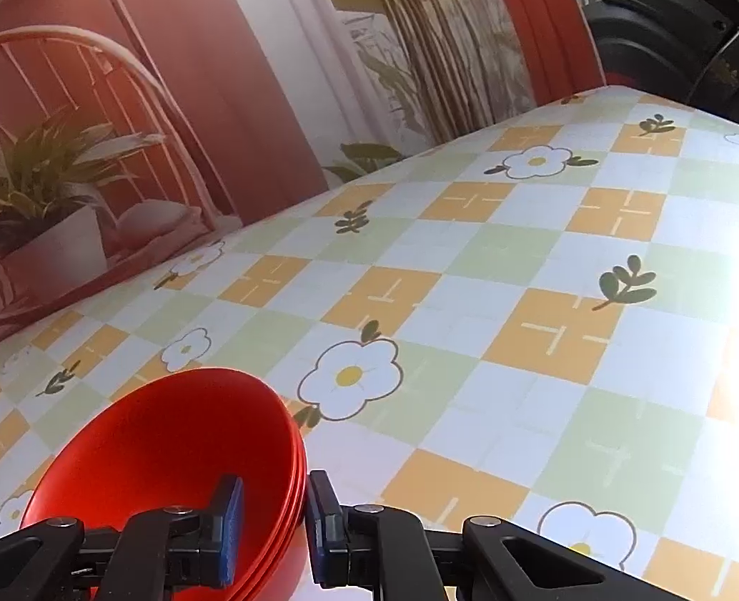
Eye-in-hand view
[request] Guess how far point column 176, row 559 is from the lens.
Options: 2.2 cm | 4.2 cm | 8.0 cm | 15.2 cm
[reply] 8.0 cm
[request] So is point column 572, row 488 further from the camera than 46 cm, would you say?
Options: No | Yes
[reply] No
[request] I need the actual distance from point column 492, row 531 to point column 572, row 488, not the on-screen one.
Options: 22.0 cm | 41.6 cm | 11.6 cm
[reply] 11.6 cm
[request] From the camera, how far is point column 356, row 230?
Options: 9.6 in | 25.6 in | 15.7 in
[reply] 15.7 in
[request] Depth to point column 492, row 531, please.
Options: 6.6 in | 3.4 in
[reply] 3.4 in
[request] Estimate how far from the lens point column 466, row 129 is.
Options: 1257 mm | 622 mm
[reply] 622 mm
